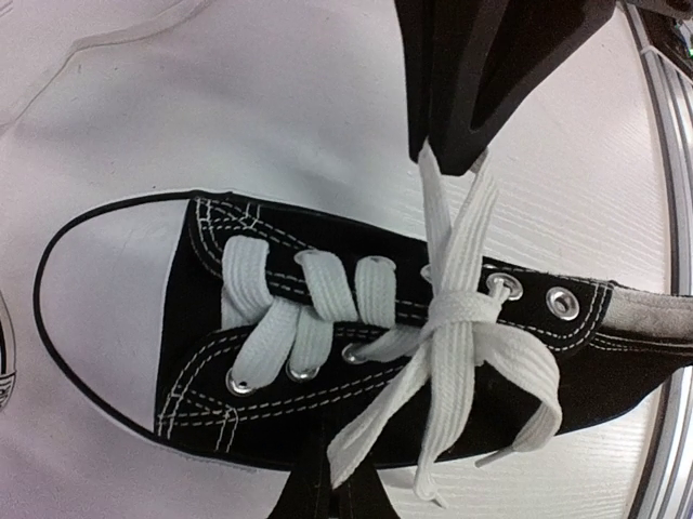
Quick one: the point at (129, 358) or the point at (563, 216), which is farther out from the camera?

the point at (563, 216)

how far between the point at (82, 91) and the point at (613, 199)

30 cm

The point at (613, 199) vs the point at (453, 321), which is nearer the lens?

the point at (453, 321)

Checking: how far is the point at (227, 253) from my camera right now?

9 cm

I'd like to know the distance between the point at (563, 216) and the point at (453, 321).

13 cm

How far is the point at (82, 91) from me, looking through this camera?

14 cm

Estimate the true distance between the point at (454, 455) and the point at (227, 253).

10 cm

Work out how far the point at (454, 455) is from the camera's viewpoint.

11 cm

